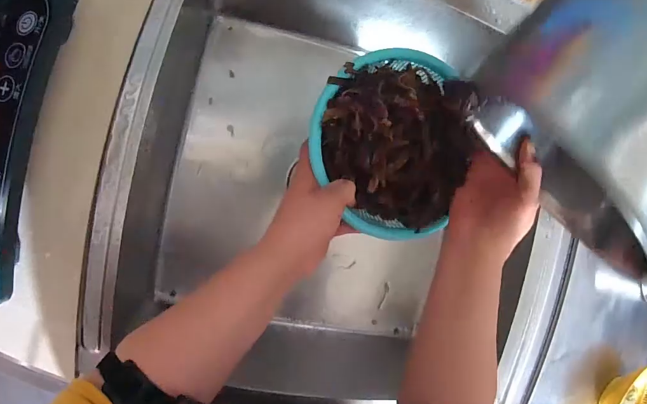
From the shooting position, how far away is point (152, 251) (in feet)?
1.829

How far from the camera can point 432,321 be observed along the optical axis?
0.334 meters

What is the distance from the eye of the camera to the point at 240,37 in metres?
0.603

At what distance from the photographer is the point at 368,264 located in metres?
0.894

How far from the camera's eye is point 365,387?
685 millimetres

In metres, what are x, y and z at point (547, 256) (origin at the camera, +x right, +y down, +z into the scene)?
(0.310, 0.077, 0.477)

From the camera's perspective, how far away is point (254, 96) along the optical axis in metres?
0.621

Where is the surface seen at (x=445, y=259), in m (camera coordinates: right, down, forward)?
(0.109, 0.052, 0.338)

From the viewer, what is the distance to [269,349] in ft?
2.018

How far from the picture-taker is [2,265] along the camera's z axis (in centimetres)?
26.1

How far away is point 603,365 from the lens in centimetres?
53.6
